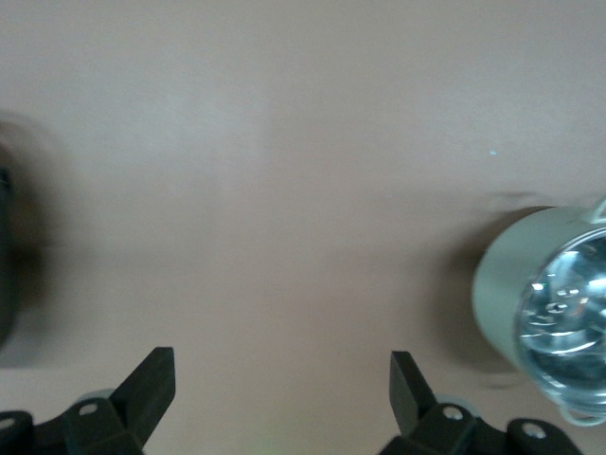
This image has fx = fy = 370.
How far away from the viewer does the point at (200, 93) sit, in inches? Use a full sentence. Looking through the camera, the point at (200, 93) is about 20.4 in away.
How far is the point at (160, 225) from me, looking through this camera, in inches? Use a full sentence. The z-distance from the camera to the point at (160, 225) is 21.9 in.
Is the point at (119, 316) more distant from the camera than 45 in? No
